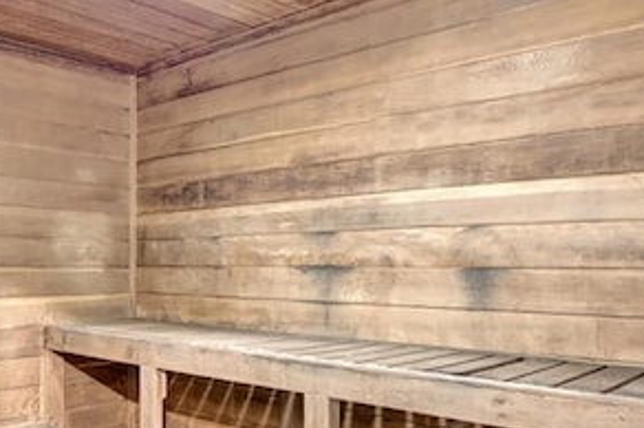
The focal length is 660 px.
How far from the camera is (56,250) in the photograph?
9.67 ft

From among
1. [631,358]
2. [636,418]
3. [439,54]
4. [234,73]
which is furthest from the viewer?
[234,73]

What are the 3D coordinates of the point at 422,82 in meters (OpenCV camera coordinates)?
(0.33, -0.43, 2.35)

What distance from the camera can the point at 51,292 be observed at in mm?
2906

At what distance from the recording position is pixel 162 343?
90.0 inches

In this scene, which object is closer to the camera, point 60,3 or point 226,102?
point 60,3

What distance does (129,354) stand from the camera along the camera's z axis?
7.84 feet

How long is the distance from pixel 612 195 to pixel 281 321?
128 centimetres

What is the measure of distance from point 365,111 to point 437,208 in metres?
0.48

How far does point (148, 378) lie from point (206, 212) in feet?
2.84

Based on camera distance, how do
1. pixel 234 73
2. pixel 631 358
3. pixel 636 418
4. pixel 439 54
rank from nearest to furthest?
1. pixel 636 418
2. pixel 631 358
3. pixel 439 54
4. pixel 234 73

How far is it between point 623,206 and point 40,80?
2.42 m

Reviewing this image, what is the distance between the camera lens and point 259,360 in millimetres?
1992

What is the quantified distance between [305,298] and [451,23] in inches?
43.2

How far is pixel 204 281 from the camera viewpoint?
9.68ft

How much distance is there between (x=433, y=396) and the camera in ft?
5.38

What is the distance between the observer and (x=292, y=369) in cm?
191

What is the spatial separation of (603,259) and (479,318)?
401mm

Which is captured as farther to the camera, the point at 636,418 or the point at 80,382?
the point at 80,382

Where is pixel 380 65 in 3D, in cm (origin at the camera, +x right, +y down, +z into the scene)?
(19, -52, 246)

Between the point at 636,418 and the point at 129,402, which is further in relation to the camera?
the point at 129,402

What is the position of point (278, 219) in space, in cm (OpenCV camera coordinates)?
(-18, 3, 270)

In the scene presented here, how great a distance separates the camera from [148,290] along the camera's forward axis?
321 centimetres
